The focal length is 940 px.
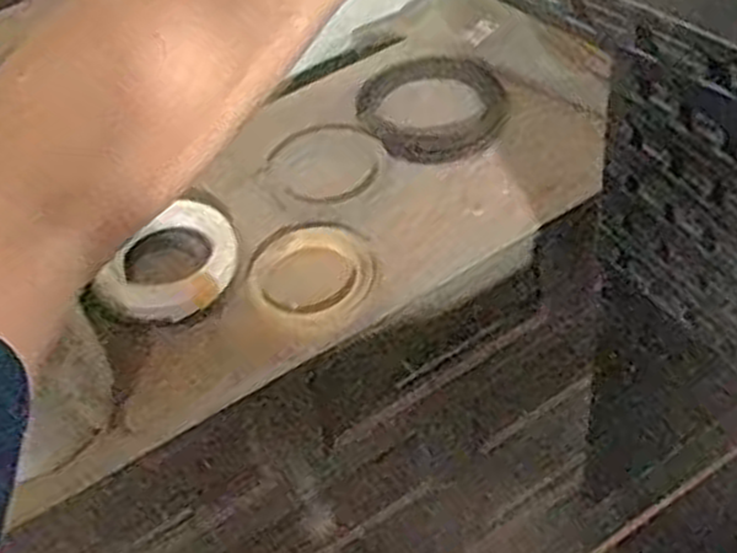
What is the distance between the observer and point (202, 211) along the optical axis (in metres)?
1.080

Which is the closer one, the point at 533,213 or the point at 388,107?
the point at 533,213

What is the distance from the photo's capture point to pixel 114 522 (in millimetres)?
1005

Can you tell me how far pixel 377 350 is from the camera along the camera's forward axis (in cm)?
107.2

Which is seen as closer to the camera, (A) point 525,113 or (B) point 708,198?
(B) point 708,198

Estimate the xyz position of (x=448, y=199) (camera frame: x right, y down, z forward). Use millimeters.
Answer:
(94, -90, 1096)

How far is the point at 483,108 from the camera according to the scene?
1191 millimetres

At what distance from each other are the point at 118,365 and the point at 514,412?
0.602 metres

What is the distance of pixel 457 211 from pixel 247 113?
2.328 feet

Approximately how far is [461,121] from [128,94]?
34.25 inches

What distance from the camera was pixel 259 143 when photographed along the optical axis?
46.38 inches

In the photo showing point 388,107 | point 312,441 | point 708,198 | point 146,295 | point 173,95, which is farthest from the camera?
point 388,107

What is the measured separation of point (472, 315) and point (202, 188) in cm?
35.5

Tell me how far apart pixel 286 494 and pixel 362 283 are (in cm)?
30.1

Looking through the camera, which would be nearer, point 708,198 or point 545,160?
point 708,198

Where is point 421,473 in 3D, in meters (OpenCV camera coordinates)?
(0.076, 0.281, 1.330)

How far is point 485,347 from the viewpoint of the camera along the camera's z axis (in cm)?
117.2

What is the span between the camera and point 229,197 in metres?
1.111

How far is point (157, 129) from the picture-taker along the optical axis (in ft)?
1.167

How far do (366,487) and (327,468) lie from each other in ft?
0.553

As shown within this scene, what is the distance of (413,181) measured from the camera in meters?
1.120

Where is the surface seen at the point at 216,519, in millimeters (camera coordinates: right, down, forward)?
(-176, 281, 1093)

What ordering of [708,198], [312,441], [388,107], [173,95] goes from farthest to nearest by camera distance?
[388,107] → [312,441] → [708,198] → [173,95]
